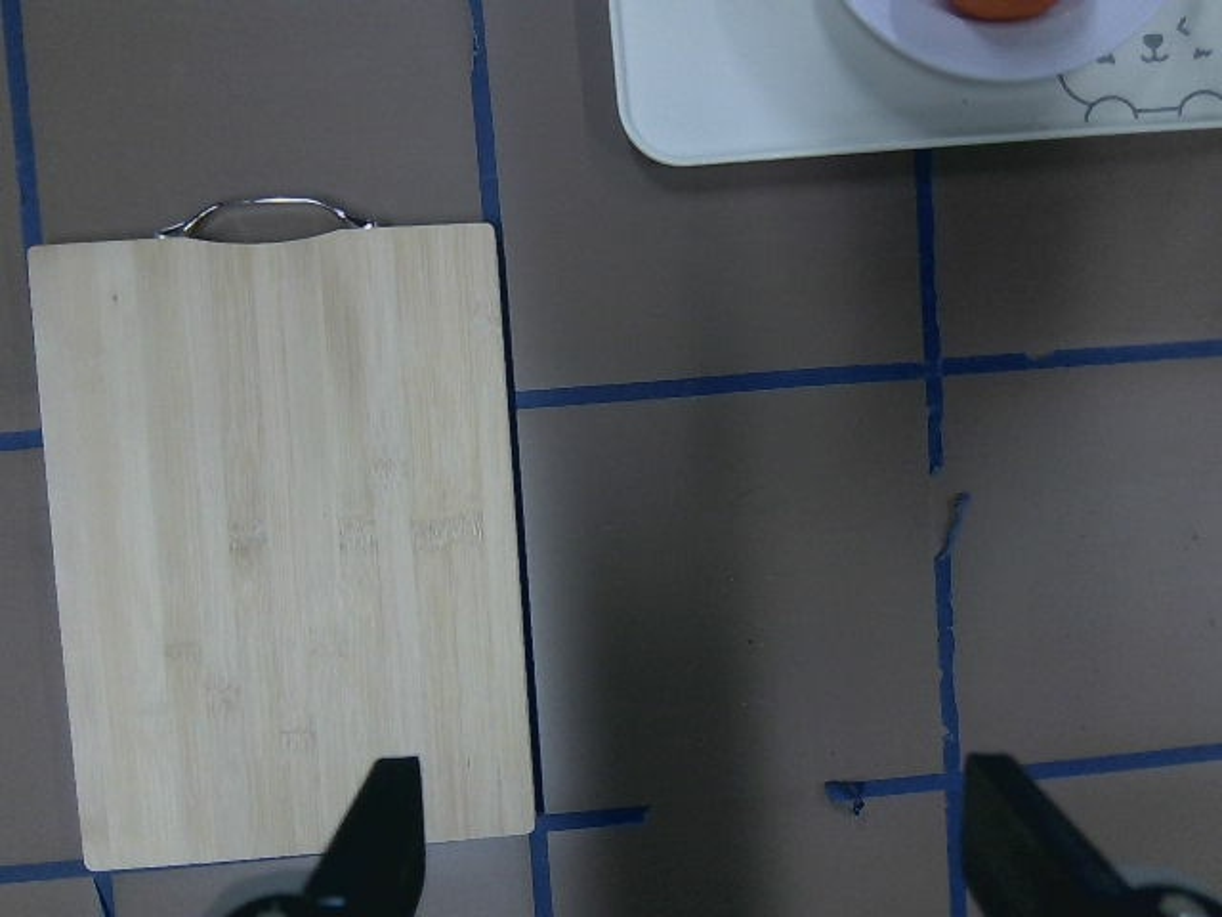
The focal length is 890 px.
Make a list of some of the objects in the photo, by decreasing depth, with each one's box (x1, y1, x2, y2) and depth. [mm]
1. white plate: [844, 0, 1165, 82]; 488 mm
2. white tray: [611, 0, 1222, 166]; 481 mm
3. wooden cutting board: [31, 225, 533, 869]; 468 mm

